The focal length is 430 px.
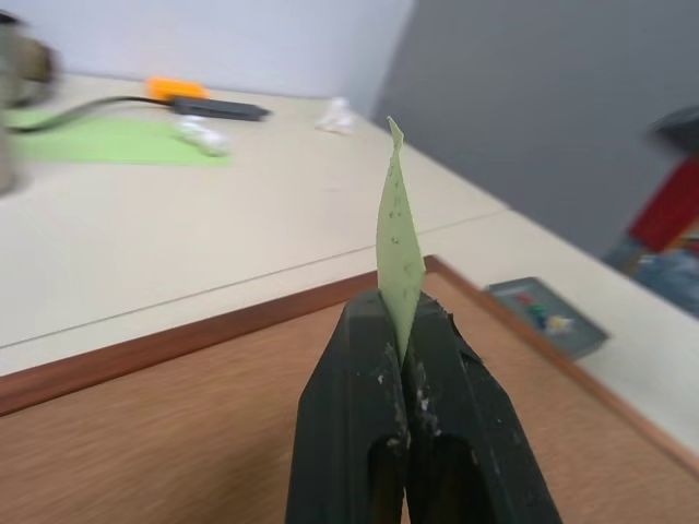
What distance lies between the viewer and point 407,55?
841 mm

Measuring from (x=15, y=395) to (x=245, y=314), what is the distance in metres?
0.110

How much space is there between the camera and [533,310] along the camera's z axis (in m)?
0.390

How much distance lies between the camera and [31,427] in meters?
0.162

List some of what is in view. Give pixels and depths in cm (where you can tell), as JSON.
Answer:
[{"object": "tray", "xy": [513, 293], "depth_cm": 40.5}, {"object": "note", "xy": [399, 246]}]

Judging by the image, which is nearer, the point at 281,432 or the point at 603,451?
the point at 281,432

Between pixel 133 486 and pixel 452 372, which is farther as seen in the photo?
pixel 133 486

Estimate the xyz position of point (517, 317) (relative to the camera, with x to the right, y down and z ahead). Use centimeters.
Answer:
(13.7, 4.2, 34.7)

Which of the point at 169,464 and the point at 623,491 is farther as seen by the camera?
the point at 623,491

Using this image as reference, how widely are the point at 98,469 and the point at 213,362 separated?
68 millimetres

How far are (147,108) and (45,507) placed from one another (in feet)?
1.534

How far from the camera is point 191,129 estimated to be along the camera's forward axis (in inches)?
17.87

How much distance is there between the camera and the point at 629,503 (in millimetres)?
227

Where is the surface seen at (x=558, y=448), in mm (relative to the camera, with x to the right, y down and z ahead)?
(120, 105, 243)

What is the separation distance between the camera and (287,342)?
0.798 feet

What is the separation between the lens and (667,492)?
0.243 meters

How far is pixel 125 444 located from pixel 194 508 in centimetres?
3.8

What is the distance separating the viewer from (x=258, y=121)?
0.592 metres
